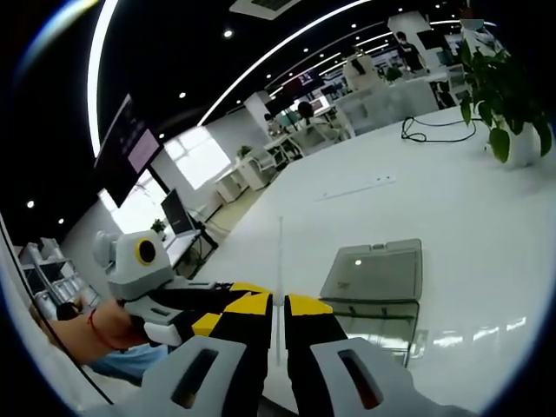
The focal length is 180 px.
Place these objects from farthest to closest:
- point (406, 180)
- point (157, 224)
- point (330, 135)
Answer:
point (157, 224) > point (330, 135) > point (406, 180)

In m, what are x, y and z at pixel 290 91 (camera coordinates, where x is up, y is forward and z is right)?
(1.839, 2.368, 0.182)

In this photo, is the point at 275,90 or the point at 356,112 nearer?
the point at 356,112

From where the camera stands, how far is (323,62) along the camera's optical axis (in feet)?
15.035

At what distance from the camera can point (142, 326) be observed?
105mm

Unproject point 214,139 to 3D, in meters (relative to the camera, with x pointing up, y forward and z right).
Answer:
(2.401, 5.473, -2.130)

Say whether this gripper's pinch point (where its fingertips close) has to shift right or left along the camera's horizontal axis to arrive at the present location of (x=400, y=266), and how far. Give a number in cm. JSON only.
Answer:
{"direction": "right", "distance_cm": 19.1}

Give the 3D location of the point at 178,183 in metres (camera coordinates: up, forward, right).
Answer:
(0.795, 4.560, -2.800)

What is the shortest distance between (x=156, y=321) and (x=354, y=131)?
6.447 ft

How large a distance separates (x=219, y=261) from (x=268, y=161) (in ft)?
10.759

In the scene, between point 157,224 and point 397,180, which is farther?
point 157,224

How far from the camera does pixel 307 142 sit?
2039 mm

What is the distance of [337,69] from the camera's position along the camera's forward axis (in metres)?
4.649

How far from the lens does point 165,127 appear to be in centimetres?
389.8

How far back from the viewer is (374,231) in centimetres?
36.2

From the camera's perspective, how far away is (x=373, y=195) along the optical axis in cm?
46.2

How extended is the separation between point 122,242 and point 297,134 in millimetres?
2132

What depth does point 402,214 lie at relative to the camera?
34.2cm

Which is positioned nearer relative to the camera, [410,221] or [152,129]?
[410,221]

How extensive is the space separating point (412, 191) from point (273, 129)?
4.260 m

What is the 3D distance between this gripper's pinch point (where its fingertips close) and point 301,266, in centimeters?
30.4

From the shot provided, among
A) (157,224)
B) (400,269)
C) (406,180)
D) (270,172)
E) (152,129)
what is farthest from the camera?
(270,172)

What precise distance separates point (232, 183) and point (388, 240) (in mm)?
4993

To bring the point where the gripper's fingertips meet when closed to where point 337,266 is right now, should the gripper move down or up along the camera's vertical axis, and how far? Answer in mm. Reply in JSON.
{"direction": "down", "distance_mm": 38}

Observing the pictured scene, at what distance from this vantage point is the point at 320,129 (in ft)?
6.012

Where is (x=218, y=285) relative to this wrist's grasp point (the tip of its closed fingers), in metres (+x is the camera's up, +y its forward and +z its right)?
(-0.016, 0.052, -0.068)

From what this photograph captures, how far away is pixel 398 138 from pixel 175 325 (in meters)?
0.893
